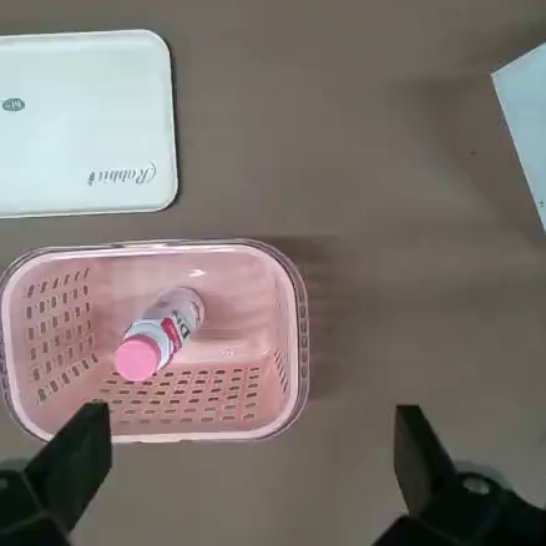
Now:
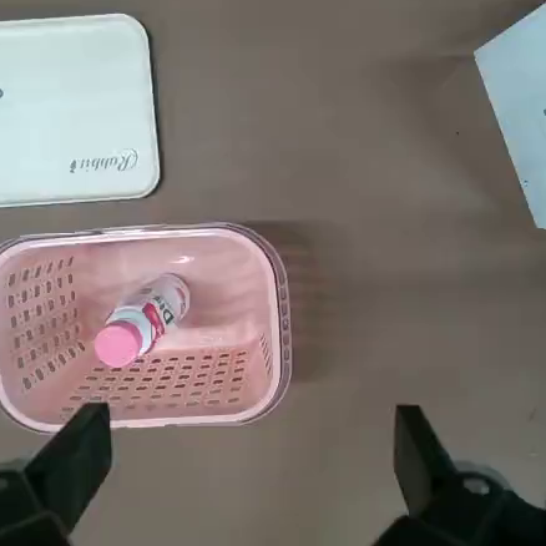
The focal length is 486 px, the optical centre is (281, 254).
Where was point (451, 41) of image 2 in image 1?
[469, 63]
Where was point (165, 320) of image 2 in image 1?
[182, 335]
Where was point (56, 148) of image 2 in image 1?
[75, 160]
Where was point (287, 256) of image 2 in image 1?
[306, 272]
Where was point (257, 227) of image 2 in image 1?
[277, 243]
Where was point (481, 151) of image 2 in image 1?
[497, 171]
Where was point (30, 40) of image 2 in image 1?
[53, 53]
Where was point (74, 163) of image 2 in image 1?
[92, 175]
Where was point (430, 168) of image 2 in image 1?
[446, 188]
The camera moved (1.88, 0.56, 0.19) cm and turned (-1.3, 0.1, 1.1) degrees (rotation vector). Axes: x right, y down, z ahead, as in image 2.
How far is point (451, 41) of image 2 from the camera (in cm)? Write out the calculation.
Same point in image 1: (469, 63)
Lens distortion: small
Corrected for the turn = (469, 63) rotated by (1.3, -0.1, -1.1) degrees = (466, 47)
Parallax in x = 466 − 451 = 15 px
Pixels from centre = 466 − 281 = 185 px
Depth = (focal length × move right − pixels from centre × move ahead) / parallax = (486 × 1.88 − 185 × 0.19) / 15 = (913.68 − 35.15) / 15 = 878.53 / 15 = 58.6 cm
